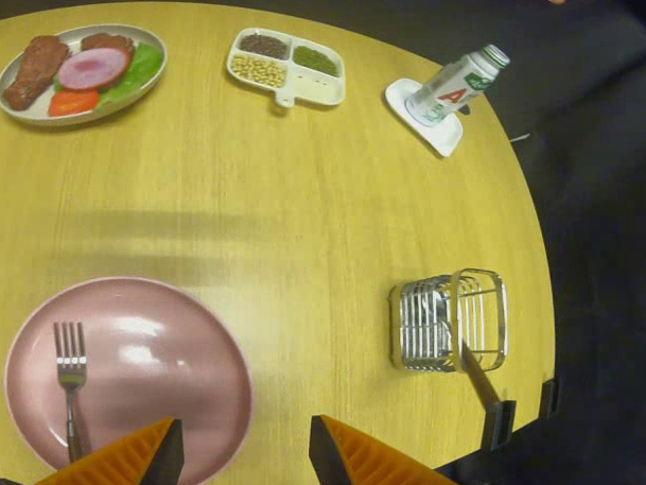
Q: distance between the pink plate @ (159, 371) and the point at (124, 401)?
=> It comes to 4.4 cm.
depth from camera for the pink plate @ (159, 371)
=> The pink plate @ (159, 371) sits about 24.7 cm away.
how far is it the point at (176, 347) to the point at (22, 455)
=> About 20.1 cm, straight-line.
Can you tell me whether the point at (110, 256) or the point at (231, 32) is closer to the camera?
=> The point at (110, 256) is in front.
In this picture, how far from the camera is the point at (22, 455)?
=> 15.9 cm from the camera.
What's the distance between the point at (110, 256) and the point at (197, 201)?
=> approx 10.4 cm
